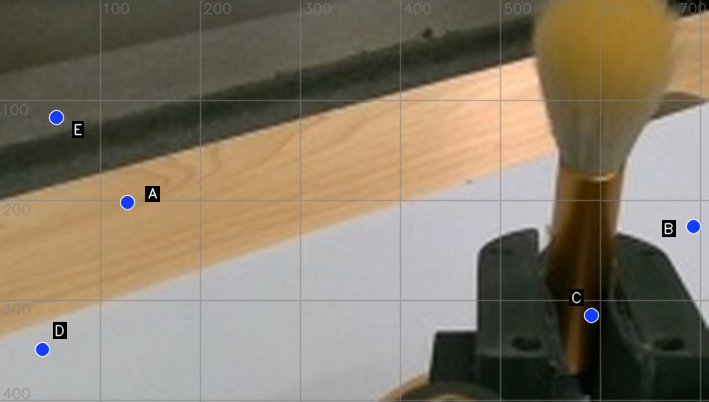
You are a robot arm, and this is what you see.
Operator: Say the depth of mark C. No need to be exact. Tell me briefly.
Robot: The camera is 90 millimeters from mark C.
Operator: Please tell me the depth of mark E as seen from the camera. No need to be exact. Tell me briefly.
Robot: 1411 millimeters or so.
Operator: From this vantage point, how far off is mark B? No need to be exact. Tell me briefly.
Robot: The depth is 303 millimeters.
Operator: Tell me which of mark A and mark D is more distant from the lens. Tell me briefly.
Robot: Mark A is the farther one.
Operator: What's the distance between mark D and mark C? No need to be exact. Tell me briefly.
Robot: I'd say 235 millimeters.
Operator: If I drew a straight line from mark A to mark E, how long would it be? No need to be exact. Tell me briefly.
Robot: Just about 1140 millimeters.
